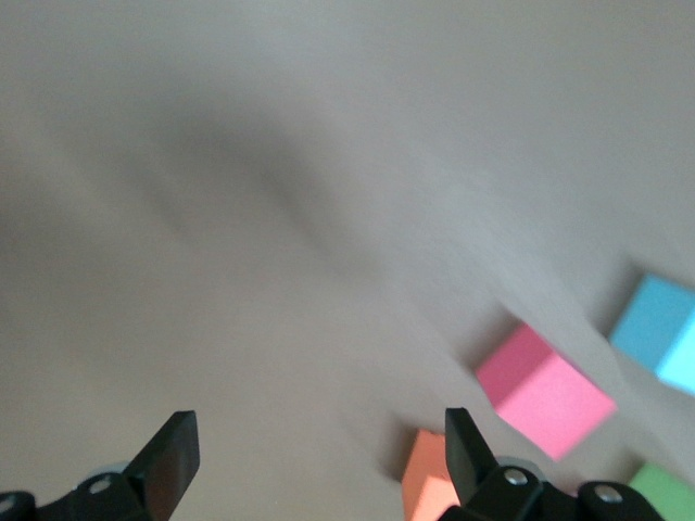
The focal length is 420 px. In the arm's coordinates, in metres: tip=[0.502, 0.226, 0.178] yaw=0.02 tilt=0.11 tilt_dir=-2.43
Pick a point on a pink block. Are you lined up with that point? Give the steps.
Pink block: at (534, 388)
Spot straight below the gripper: (353, 294)
Error right in the image ≈ 0.130 m
Error up in the image ≈ -0.054 m
Image right, in the arm's axes = (cos(yaw), sin(yaw)) = (cos(0.02), sin(0.02)) = (1.000, 0.020)
Image up, in the arm's axes = (-sin(yaw), cos(yaw)) = (-0.020, 1.000)
Move = error right · image right + error up · image up = 0.130 · (1.000, 0.020) + (-0.054) · (-0.020, 1.000) = (0.131, -0.051) m
New position = tip + move = (0.502, 0.226) + (0.131, -0.051) = (0.633, 0.175) m
Length of the move = √(0.131² + (-0.051)²) = 0.141 m
Lined up (within 0.02 m)? 0.141 ≥ 0.02, so no
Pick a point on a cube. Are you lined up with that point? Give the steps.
Cube: at (655, 330)
Spot straight below the gripper: (353, 294)
Error right in the image ≈ 0.219 m
Error up in the image ≈ -0.017 m
Image right, in the arm's axes = (cos(yaw), sin(yaw)) = (cos(0.02), sin(0.02)) = (1.000, 0.020)
Image up, in the arm's axes = (-sin(yaw), cos(yaw)) = (-0.020, 1.000)
Move = error right · image right + error up · image up = 0.219 · (1.000, 0.020) + (-0.017) · (-0.020, 1.000) = (0.219, -0.013) m
New position = tip + move = (0.502, 0.226) + (0.219, -0.013) = (0.721, 0.213) m
Length of the move = √(0.219² + (-0.013)²) = 0.219 m
Lined up (within 0.02 m)? 0.219 ≥ 0.02, so no
